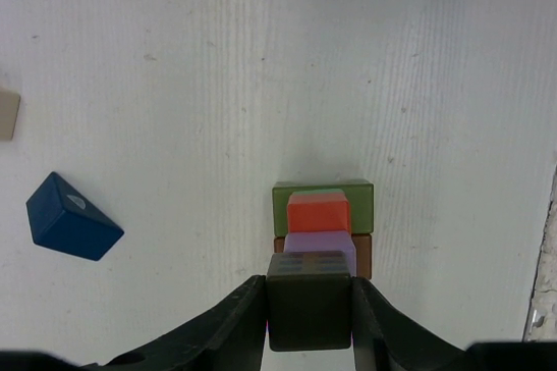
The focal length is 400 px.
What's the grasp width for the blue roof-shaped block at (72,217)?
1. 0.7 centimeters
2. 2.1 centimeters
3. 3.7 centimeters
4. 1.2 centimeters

3.

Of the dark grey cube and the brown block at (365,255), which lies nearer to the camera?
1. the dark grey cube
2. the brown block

1.

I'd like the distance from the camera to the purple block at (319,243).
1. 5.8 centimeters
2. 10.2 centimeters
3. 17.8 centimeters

3.

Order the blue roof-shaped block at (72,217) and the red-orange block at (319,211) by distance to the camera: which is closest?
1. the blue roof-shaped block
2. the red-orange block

2.

